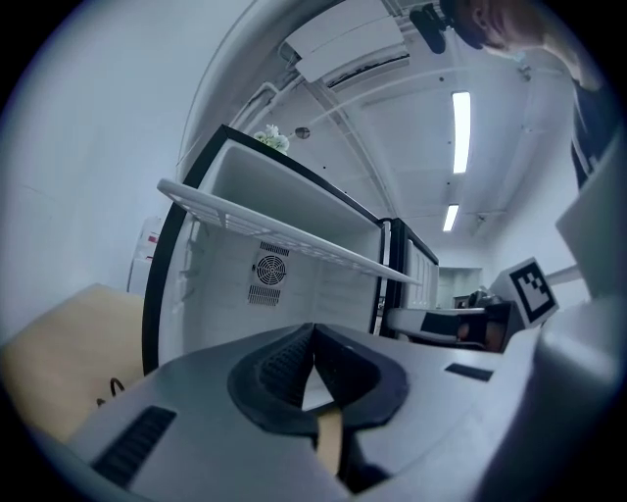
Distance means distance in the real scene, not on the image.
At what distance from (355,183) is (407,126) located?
2058 millimetres

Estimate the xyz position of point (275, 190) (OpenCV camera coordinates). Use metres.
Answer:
(-0.062, -0.098, 0.227)

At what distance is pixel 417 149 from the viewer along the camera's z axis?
6.981 feet

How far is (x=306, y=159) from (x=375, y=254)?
3.644 metres

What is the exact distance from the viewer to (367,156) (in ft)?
8.111

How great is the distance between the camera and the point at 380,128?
197.5cm

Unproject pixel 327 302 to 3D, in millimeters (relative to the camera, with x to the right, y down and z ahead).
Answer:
(39, 150, 415)

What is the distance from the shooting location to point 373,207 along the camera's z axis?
4.702 m

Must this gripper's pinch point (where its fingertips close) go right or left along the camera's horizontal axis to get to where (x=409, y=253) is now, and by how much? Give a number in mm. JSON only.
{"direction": "right", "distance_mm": 218}

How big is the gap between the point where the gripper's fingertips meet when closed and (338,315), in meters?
0.308

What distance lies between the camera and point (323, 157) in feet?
10.078

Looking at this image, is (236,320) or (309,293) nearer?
(236,320)

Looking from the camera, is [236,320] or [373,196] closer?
[236,320]

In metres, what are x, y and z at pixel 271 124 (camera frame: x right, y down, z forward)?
(-0.838, -2.524, 2.347)

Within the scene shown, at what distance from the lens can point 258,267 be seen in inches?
13.01

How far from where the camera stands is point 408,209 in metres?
4.056

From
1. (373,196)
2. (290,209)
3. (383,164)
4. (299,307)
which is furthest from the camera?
(373,196)

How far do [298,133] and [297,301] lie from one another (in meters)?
2.233

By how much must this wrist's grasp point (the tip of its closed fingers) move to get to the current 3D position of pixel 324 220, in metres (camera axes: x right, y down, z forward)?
(0.015, -0.120, 0.205)

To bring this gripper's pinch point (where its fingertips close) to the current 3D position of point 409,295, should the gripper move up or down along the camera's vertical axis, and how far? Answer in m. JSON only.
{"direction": "down", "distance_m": 0.050}

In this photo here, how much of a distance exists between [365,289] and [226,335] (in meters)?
0.345

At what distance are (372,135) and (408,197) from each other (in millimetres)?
2174

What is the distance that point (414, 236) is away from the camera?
346 mm

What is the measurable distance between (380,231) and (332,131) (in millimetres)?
3037

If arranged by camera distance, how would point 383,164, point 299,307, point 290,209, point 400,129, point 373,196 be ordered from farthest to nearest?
point 373,196, point 383,164, point 400,129, point 299,307, point 290,209

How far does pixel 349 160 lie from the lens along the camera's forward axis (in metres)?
3.000

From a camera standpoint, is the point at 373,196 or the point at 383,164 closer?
the point at 383,164
